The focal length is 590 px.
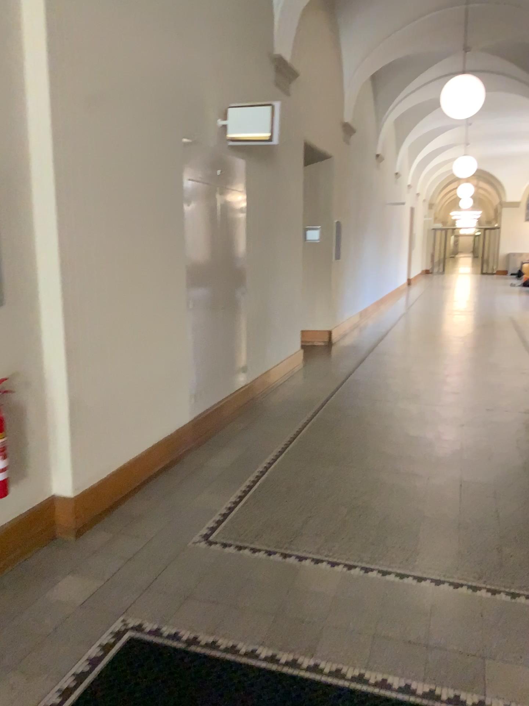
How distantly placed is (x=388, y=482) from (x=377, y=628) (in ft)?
4.86

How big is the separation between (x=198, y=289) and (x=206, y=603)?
240 centimetres

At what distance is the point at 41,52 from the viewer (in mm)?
2705

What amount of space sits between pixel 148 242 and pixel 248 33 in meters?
2.42

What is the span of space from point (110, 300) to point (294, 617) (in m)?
1.92

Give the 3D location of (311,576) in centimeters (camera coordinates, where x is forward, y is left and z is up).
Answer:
(270, -22, -106)

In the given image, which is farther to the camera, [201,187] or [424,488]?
[201,187]

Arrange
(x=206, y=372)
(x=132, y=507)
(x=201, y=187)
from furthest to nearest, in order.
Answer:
(x=206, y=372), (x=201, y=187), (x=132, y=507)

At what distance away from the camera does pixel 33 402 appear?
2840 mm

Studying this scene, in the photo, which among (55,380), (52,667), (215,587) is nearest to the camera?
(52,667)

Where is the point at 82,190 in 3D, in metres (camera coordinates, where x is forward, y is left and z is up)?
(3.04, 0.93, 0.80)

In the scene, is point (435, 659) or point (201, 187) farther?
point (201, 187)

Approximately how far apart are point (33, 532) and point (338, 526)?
156 cm

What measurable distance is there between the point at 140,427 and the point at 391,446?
1.89 m

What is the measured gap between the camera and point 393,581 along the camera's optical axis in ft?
8.71

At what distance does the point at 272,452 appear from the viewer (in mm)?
4309

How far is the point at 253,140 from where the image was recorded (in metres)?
4.49

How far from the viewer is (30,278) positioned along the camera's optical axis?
2750mm

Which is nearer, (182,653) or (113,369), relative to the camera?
(182,653)

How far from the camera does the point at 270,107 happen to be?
14.8 feet

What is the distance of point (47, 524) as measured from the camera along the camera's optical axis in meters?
3.01

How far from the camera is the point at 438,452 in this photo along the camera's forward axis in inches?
169

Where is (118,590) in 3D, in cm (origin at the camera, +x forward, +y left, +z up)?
(258, 63, -107)
